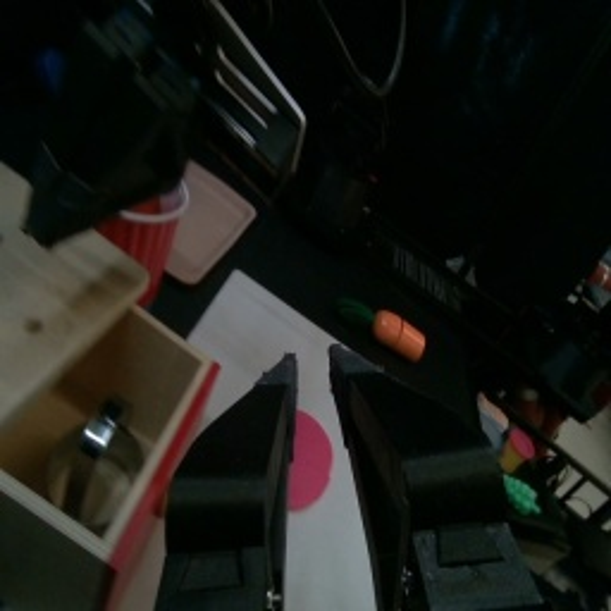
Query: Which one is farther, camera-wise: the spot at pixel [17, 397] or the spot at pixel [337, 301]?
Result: My answer is the spot at pixel [337, 301].
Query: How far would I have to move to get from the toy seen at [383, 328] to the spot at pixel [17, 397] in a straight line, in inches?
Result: ~15.9 in
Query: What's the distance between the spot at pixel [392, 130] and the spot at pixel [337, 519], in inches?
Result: Looks like 24.6 in.
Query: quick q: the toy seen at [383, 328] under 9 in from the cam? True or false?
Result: False.
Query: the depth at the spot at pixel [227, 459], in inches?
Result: Estimated at 3.1 in.
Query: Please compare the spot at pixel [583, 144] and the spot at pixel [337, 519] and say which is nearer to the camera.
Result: The spot at pixel [337, 519], I think.
